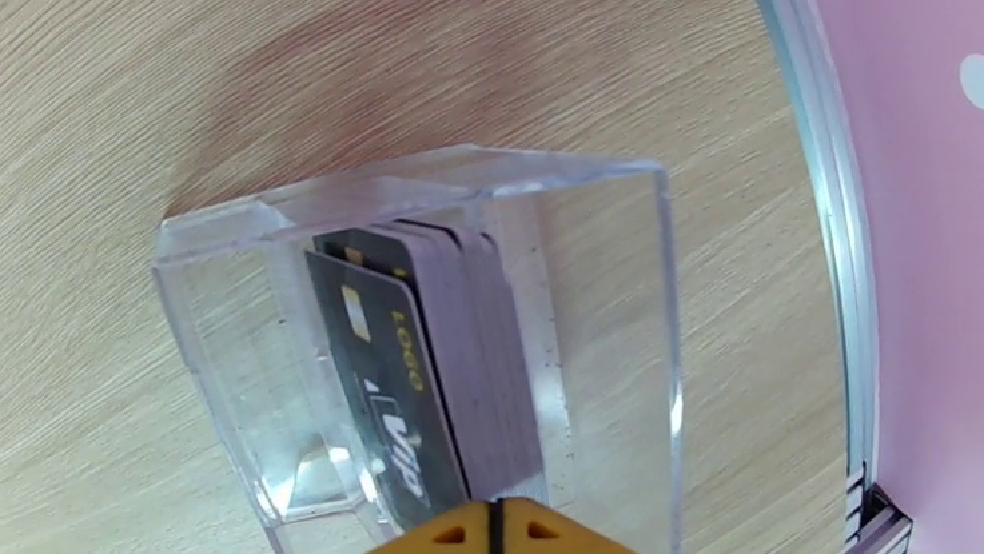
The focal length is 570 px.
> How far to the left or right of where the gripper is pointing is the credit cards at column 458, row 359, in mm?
8 millimetres to the left
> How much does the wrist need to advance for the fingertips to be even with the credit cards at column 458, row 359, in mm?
13 millimetres
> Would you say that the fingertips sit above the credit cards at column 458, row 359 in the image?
no
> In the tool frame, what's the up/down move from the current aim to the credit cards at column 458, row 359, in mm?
28 millimetres up
